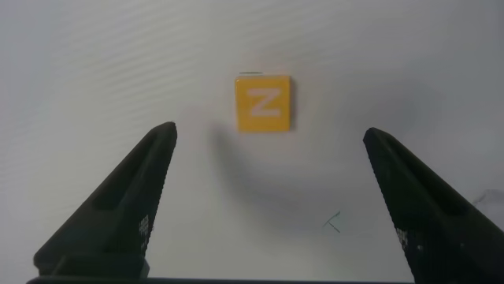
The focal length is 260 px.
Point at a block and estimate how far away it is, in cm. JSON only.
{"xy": [261, 91], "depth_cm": 13.7}
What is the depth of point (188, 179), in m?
0.176
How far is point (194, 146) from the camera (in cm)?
16.7
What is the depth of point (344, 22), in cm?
13.5
